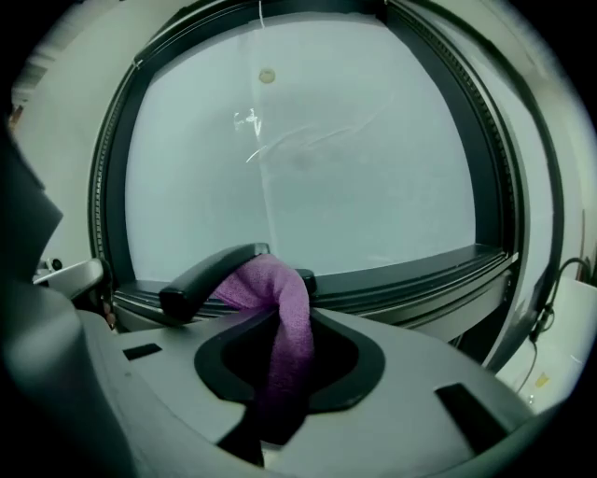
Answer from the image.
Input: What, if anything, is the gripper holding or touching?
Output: The gripper is holding a purple cloth.
Input: From this vantage point, how far off is the spot at (x=363, y=260)? No need to be exact.
Output: about 19 cm
Input: Quick one: depth of the cloth @ (x=284, y=308)? No need to be exact.
Output: about 10 cm
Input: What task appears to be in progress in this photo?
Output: The robot appears to be wiping or handling a large pale board with a cloth.
Input: The spot at (x=326, y=228) and the cloth @ (x=284, y=308): distance? No need to be exact.
Output: about 12 cm
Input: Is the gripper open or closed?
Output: The gripper appears to be closed around the item it holds.
